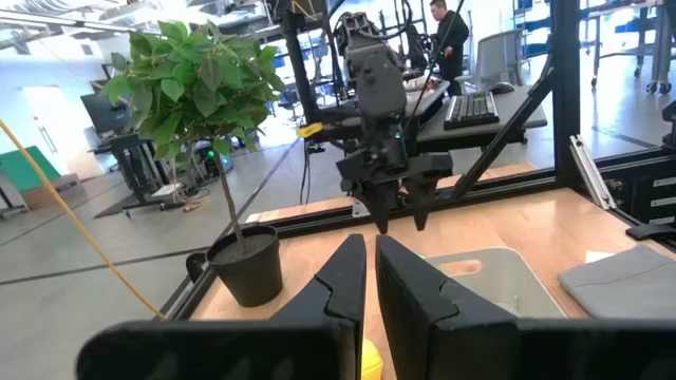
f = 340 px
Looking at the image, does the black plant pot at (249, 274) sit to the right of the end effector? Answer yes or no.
No
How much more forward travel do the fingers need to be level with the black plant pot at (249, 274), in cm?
34.9 centimetres
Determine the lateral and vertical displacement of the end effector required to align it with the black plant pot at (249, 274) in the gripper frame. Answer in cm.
Left: 15.0 centimetres, then down: 23.9 centimetres
